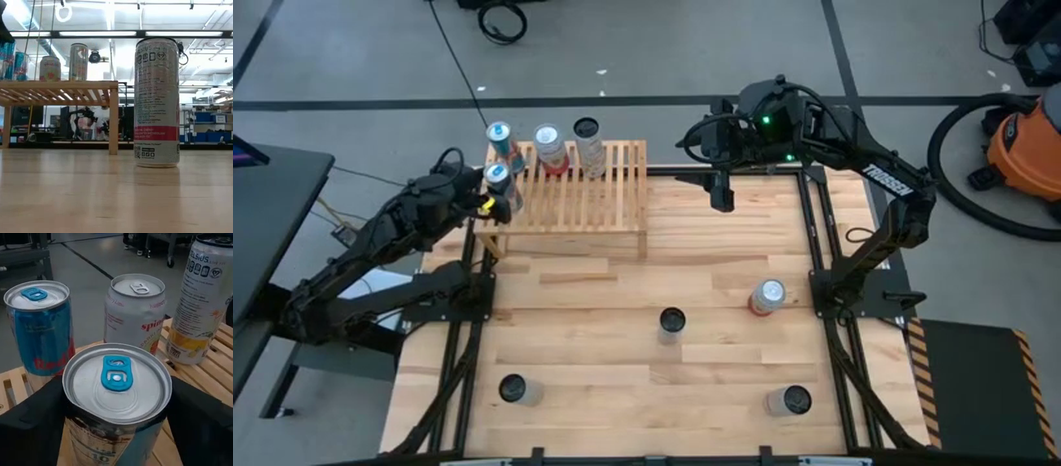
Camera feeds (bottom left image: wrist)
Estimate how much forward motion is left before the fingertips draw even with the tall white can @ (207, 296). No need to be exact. Roughly 13 cm
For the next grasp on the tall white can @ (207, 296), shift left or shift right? Right
